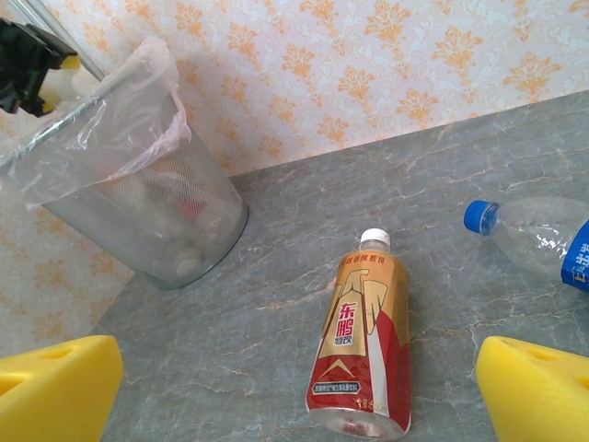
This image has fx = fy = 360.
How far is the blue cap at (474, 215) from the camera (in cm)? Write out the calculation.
Actual size ≈ 2.8 cm
Edge pixels: (470, 229), (480, 200)
Size in the image = √((480 − 470)² + (229 − 200)²) = 31 px
Distance from the camera = focal length × actual size / size in the image = 360 × 2.8 / 31 = 32.5 cm
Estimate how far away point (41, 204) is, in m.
0.46
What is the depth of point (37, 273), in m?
0.63
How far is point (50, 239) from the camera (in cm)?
64.6
